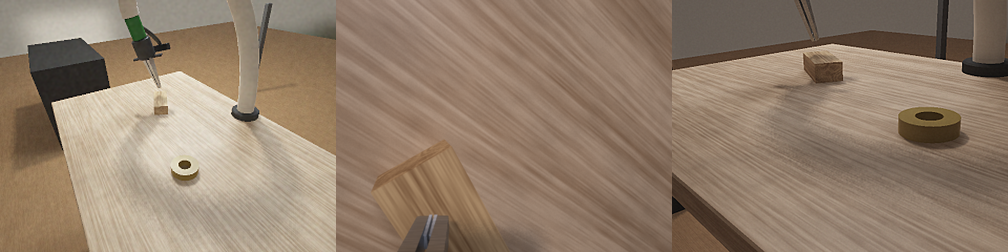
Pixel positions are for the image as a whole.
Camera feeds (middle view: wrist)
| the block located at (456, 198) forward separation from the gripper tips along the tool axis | 2.7 cm |
